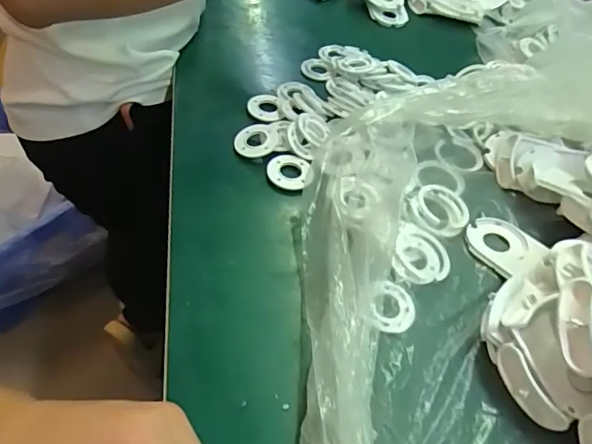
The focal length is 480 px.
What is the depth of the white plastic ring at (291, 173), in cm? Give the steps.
Edges: (266, 168), (310, 168)
Real span ≈ 4.2 cm
Apparent span = 310 - 266 = 44 px
Distance = focal length · real span / apparent span = 480 · 4.2 / 44 = 45.8 cm
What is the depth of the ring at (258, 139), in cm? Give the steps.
Edges: (233, 142), (277, 142)
Real span ≈ 4.4 cm
Apparent span = 277 - 233 = 44 px
Distance = focal length · real span / apparent span = 480 · 4.4 / 44 = 48.0 cm
